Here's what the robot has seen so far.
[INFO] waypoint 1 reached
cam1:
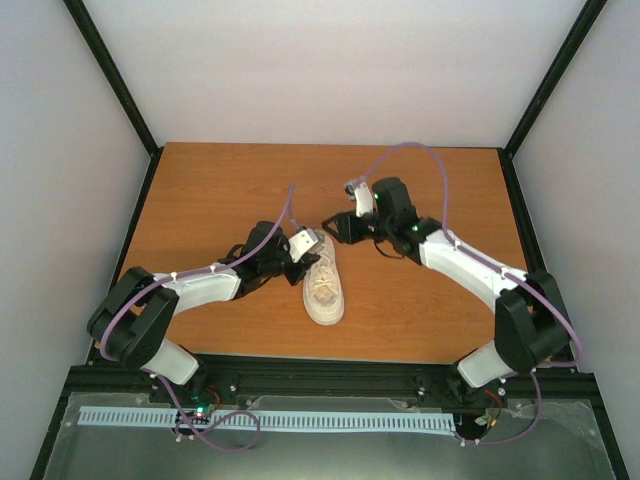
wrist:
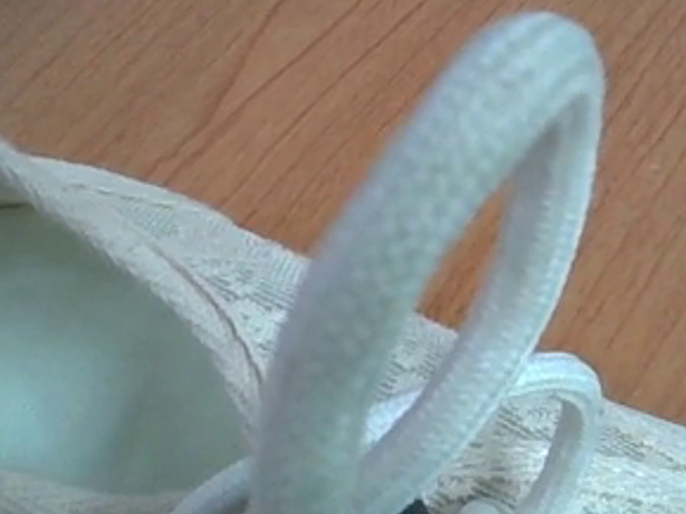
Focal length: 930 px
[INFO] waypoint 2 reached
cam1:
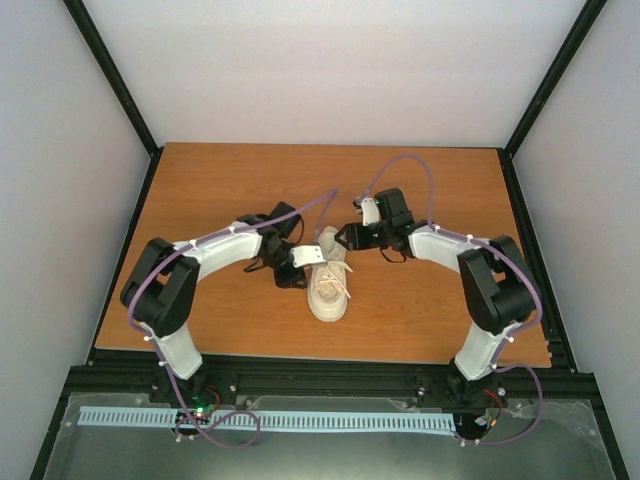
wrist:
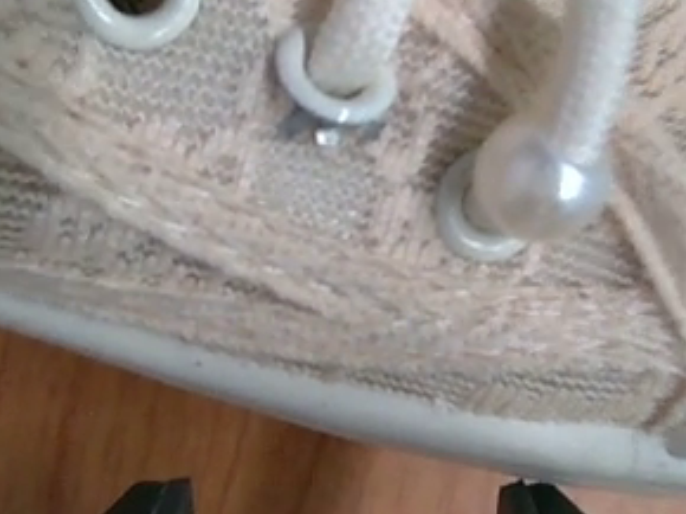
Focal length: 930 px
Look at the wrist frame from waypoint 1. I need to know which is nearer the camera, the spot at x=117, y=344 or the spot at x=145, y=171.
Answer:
spot at x=117, y=344
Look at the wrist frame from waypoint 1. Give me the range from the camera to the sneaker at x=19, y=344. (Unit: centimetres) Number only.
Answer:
13.9
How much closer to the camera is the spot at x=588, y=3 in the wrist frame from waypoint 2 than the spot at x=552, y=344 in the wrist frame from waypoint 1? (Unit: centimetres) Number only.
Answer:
13.5
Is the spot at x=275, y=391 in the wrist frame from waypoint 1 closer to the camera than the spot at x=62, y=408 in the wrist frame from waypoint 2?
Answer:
Yep
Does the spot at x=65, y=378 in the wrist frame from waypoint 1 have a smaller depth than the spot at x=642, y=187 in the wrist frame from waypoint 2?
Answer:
Nope
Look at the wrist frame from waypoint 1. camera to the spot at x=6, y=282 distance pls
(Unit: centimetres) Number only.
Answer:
14.1
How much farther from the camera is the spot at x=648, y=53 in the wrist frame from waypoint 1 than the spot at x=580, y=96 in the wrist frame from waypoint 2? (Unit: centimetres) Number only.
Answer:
17.4
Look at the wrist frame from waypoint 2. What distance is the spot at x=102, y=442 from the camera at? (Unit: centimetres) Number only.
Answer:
11.6
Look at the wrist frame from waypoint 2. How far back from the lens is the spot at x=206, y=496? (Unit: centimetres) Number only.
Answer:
11.8
